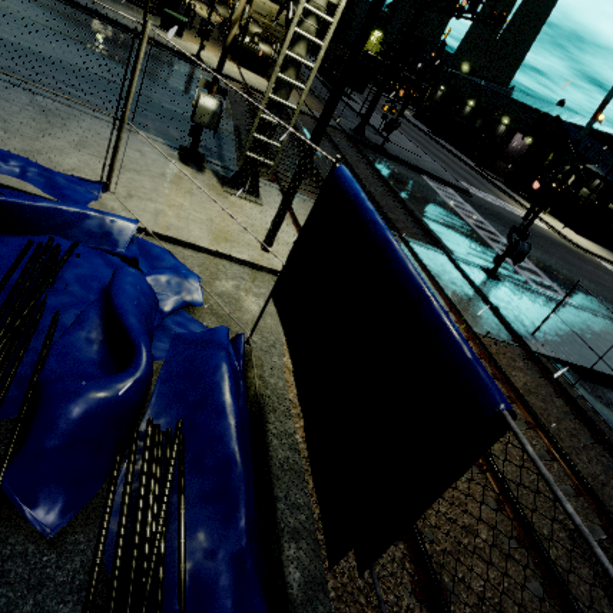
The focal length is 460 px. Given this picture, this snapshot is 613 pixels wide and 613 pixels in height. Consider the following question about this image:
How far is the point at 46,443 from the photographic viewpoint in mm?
4228

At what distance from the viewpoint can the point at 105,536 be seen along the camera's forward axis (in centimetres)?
401

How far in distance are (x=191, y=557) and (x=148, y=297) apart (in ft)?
11.9

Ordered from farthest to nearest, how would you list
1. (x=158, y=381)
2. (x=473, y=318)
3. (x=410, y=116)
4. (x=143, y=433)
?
(x=410, y=116) → (x=473, y=318) → (x=158, y=381) → (x=143, y=433)

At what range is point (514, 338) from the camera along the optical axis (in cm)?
1255

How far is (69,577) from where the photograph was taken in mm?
3802

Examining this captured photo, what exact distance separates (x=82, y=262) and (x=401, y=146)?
109 ft

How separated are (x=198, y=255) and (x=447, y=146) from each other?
5563 cm

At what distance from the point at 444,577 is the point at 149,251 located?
6558 millimetres

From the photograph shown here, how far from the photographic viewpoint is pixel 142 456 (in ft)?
15.4

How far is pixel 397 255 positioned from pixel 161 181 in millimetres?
8190

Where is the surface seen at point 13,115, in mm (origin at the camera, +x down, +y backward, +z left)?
(-4000, -9959, 6130)

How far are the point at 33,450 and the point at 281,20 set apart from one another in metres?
33.1

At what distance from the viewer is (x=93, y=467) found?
441 cm

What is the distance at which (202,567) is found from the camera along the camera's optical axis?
418cm

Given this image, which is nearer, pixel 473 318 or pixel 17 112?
pixel 17 112

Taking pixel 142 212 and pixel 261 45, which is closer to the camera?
pixel 142 212

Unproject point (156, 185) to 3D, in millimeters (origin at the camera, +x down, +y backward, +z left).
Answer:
(-2658, -10315, 3285)

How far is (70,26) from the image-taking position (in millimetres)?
19687

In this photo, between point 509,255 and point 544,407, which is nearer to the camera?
point 544,407

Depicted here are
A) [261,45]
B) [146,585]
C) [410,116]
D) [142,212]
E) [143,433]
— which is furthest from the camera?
[410,116]

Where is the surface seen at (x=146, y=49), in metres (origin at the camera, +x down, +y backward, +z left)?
(-12.49, -22.95, 7.73)

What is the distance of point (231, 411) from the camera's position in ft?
18.0
